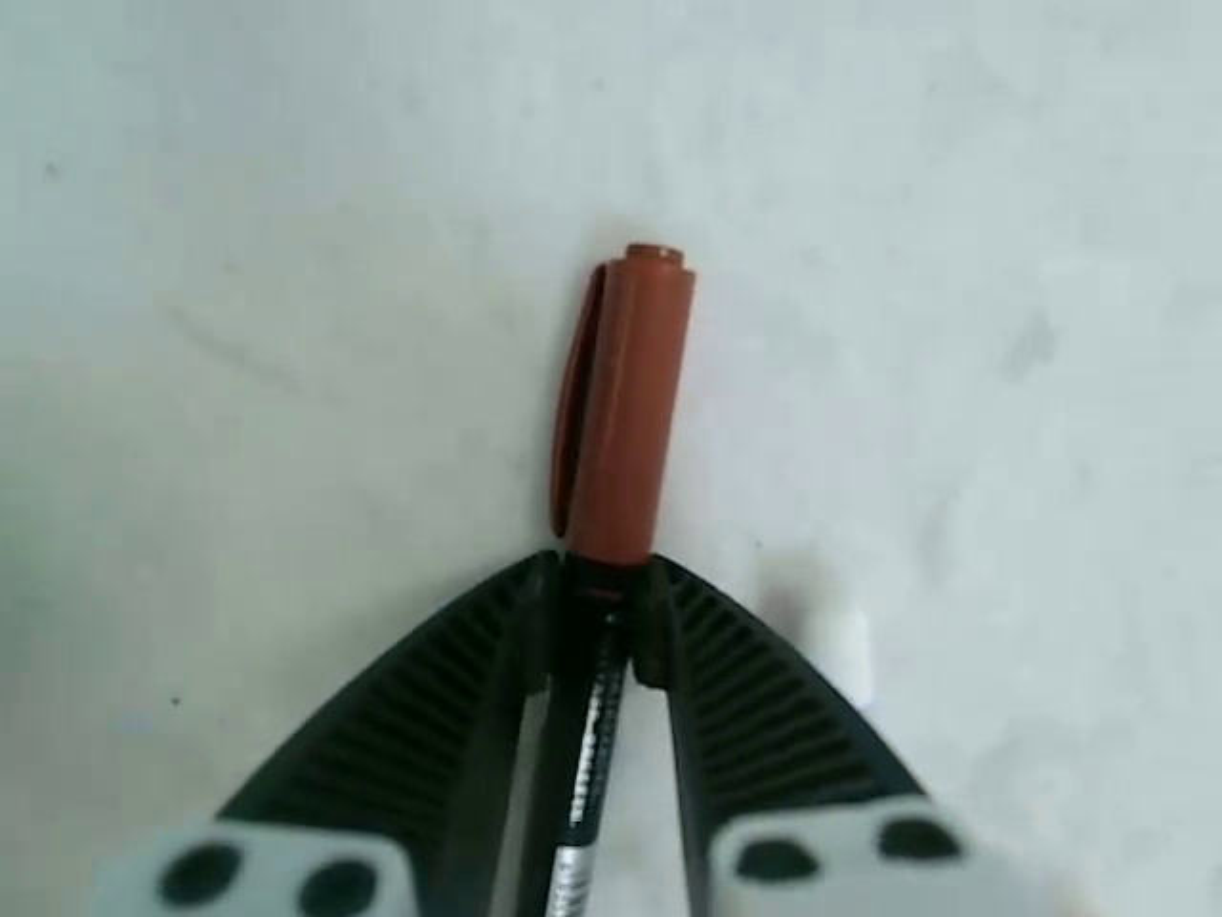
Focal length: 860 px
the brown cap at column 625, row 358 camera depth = 5.0 in.
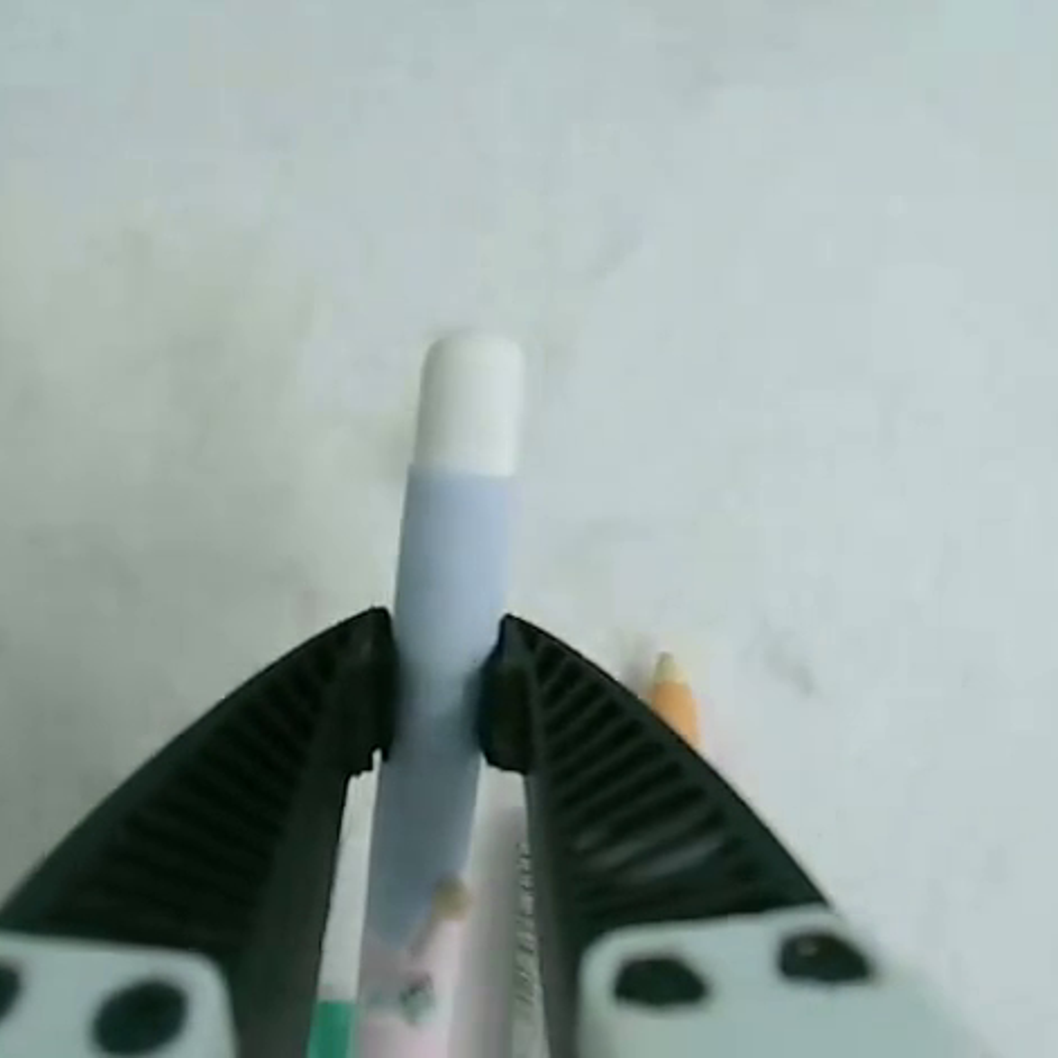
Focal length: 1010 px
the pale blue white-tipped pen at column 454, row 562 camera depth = 5.1 in.
